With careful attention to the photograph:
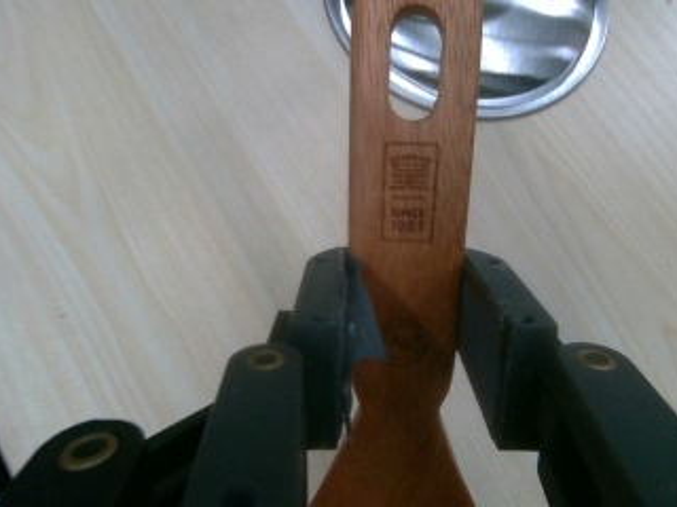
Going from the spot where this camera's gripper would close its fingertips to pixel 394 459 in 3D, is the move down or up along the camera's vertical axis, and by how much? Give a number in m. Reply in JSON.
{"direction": "down", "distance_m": 0.034}

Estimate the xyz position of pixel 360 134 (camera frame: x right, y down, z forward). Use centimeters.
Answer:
(0.4, -2.0, 7.8)

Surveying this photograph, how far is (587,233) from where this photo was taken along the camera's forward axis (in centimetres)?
20.5

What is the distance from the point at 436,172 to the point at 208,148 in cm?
15.3

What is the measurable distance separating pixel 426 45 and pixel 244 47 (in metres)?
0.087

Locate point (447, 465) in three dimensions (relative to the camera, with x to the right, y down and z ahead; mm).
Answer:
(21, 41, 88)

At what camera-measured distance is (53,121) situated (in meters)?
0.209

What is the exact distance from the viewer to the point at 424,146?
7.8 centimetres

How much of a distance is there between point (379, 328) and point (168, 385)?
0.435 feet

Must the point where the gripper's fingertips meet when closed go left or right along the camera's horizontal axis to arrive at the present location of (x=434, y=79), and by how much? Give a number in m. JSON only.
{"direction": "right", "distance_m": 0.032}

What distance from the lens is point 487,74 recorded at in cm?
21.7

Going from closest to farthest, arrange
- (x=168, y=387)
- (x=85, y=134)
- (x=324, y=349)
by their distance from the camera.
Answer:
1. (x=324, y=349)
2. (x=168, y=387)
3. (x=85, y=134)

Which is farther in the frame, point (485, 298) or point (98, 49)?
point (98, 49)

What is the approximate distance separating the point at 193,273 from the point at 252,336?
3.7 centimetres

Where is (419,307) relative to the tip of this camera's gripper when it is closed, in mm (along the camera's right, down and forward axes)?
(1, 3, -29)

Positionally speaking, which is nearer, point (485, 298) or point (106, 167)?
point (485, 298)

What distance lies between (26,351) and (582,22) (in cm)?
29.2

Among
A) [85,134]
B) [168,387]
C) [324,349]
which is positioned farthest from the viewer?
[85,134]

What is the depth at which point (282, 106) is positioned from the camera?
0.701ft

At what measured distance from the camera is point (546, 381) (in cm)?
6.5

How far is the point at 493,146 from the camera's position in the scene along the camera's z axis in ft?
0.697

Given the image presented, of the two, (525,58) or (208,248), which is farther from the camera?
(525,58)

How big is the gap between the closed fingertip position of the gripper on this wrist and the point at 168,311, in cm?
11.7

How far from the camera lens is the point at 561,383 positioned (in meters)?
0.061

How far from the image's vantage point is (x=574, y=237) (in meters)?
0.204

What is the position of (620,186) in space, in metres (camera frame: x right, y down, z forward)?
(0.133, -0.031, 0.210)
